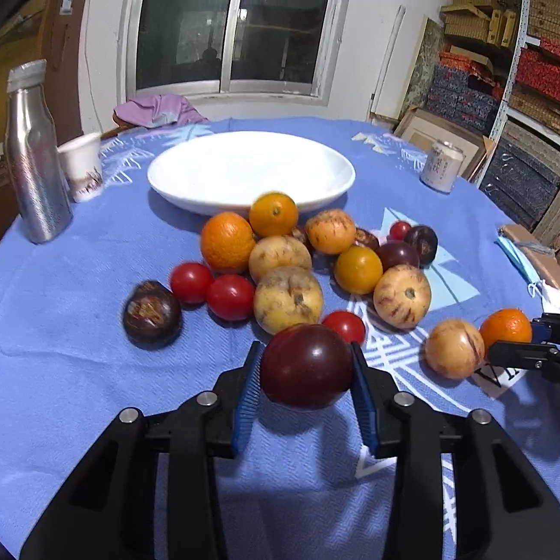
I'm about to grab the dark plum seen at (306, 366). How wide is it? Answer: The span of the dark plum seen at (306, 366) from edge to edge is 37 mm.
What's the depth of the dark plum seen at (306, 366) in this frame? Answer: The photo places the dark plum seen at (306, 366) at a depth of 95 mm.
